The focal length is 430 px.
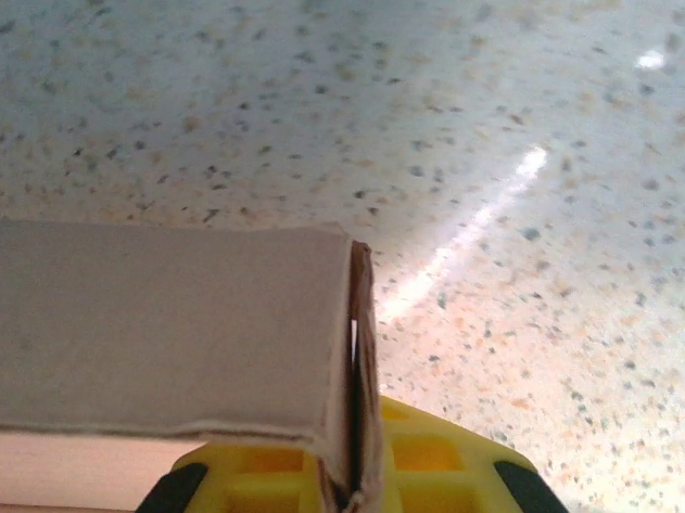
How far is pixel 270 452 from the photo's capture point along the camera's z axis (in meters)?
0.070

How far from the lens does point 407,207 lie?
0.342ft

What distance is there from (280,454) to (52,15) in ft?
0.321

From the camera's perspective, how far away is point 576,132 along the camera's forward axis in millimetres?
93

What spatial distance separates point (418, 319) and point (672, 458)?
0.107 metres

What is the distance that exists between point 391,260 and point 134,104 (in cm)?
7.1

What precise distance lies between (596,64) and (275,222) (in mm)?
79

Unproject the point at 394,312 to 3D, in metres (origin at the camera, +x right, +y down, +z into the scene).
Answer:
(0.015, 0.016, 0.120)

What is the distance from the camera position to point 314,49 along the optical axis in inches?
3.46

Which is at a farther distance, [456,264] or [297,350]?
[456,264]

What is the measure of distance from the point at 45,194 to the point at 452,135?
102 mm

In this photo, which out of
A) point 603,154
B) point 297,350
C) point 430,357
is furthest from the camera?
point 430,357

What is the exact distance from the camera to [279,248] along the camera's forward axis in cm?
10.4

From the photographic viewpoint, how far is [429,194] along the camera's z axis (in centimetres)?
10.2

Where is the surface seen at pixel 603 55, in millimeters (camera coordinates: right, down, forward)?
(53, -41, 85)

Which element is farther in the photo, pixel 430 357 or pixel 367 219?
pixel 430 357

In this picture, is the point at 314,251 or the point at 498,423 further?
the point at 498,423

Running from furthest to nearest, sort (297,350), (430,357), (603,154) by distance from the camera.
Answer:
(430,357) → (603,154) → (297,350)

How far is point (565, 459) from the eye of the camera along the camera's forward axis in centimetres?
14.7

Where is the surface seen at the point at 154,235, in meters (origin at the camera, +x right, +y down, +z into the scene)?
(-0.048, -0.005, 0.108)

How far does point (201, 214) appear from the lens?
108 mm

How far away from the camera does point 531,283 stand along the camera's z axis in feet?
0.369

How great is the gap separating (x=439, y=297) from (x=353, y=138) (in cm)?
4.9
